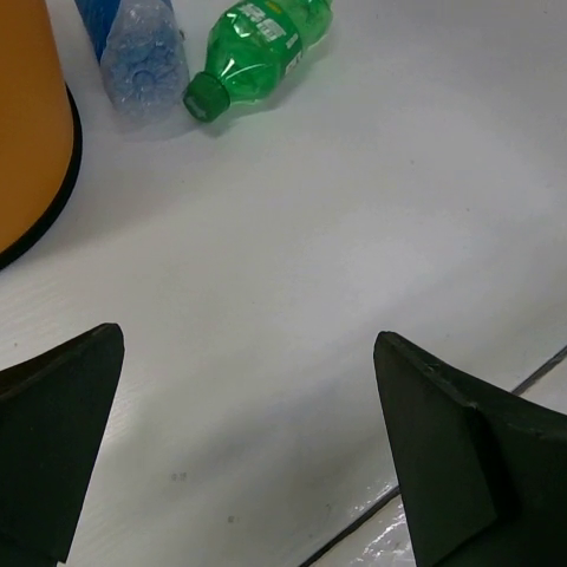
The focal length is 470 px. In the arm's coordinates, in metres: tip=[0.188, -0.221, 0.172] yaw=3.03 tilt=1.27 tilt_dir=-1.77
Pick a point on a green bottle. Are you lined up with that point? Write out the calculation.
Green bottle: pixel (260, 38)
Going straight down, the gripper lands at: (192, 401)
Gap right in the picture ~ 0.026 m
Gap up in the picture ~ 0.249 m
Picture right, in the arm's axes = (cos(yaw), sin(yaw)) = (cos(3.03), sin(3.03)) = (-0.994, 0.111)
Picture up, in the arm's axes = (-sin(yaw), cos(yaw)) = (-0.111, -0.994)
Move = gap right * picture right + gap up * picture up = 0.026 * (-0.994, 0.111) + 0.249 * (-0.111, -0.994) = (-0.053, -0.245) m
New position = tip + move = (0.188, -0.221) + (-0.053, -0.245) = (0.135, -0.466) m
Length of the move = sqrt((-0.053)**2 + (-0.245)**2) = 0.251 m
Lined up (within 0.02 m)? 0.251 >= 0.02, so no
